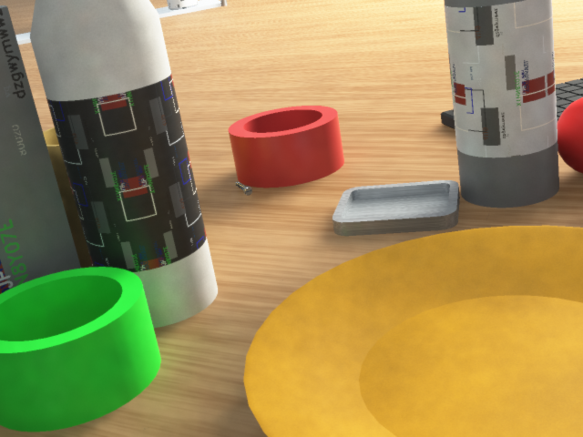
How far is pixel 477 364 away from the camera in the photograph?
0.406 meters

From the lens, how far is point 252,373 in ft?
1.298

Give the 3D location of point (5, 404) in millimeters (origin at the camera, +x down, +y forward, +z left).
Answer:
(97, 422, 150)

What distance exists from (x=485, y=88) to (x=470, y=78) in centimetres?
1.3

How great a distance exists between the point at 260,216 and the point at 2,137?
9.54 inches

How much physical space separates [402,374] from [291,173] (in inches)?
13.46

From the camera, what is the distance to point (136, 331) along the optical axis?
43.7cm

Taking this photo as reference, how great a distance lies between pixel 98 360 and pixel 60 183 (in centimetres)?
18.7

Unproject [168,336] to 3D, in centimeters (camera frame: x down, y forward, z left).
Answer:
(7.3, 49.7, 7.6)

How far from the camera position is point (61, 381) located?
1.352 ft

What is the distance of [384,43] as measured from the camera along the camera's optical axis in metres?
1.341

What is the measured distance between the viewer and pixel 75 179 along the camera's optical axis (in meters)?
0.488

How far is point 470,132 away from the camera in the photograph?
0.594m

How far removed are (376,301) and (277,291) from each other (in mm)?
83

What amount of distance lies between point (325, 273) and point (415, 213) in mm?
149

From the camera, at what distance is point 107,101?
45.9 centimetres

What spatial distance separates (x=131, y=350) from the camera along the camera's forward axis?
43.3 cm

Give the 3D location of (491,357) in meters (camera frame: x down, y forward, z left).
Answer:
(0.071, 0.410, -0.103)
